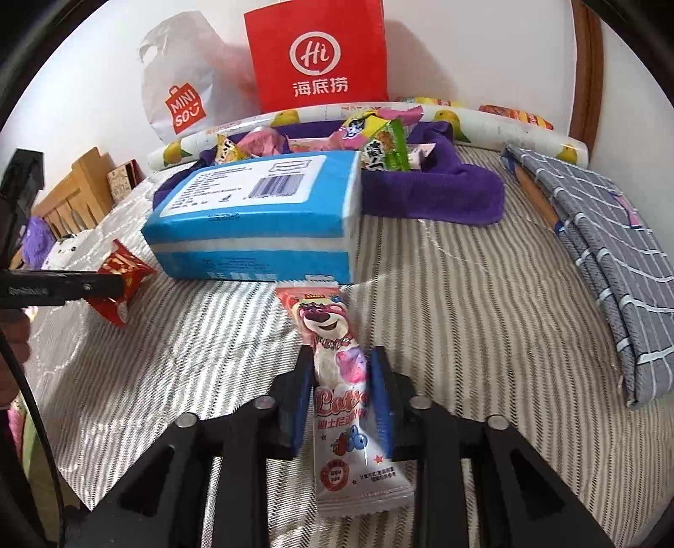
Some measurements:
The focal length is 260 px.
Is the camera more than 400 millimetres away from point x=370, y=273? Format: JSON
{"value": false}
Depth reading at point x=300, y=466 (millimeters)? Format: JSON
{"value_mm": 98}
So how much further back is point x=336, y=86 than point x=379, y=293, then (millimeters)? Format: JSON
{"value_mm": 177}
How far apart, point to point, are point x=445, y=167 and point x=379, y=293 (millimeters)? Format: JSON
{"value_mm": 154}
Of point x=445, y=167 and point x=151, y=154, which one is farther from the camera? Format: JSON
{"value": "point x=151, y=154"}
